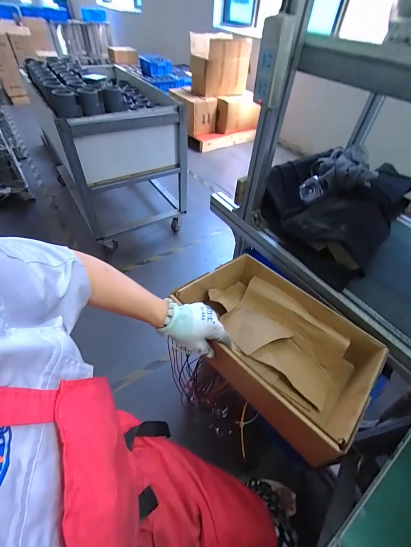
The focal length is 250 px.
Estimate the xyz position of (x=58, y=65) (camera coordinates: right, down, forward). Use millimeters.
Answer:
(-844, -1197, 1439)

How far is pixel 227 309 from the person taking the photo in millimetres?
563

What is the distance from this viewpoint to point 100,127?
46.28 inches

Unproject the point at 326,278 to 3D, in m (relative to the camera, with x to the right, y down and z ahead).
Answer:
(0.318, 0.014, 0.657)

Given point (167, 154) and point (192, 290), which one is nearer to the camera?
point (192, 290)

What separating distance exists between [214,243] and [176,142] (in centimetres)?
64.2

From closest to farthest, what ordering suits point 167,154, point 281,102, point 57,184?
1. point 281,102
2. point 167,154
3. point 57,184

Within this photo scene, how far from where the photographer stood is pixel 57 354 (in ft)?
0.72

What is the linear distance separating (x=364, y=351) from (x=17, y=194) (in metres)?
2.28

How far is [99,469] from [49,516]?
0.04 metres

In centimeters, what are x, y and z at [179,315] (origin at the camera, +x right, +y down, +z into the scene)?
(-4.4, 7.0, 41.4)

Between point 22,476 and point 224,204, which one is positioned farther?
point 224,204

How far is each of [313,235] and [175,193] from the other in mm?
1454

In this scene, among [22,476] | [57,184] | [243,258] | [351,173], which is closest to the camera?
[22,476]

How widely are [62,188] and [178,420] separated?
2014mm

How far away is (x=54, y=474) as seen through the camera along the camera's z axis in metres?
0.19

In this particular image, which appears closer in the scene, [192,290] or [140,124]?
[192,290]

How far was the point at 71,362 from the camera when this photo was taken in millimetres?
234

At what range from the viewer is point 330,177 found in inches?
28.90

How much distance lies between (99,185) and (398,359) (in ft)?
4.61

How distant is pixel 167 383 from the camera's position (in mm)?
1104

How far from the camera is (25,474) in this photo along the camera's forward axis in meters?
0.17

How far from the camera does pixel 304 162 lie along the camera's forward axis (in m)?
0.78
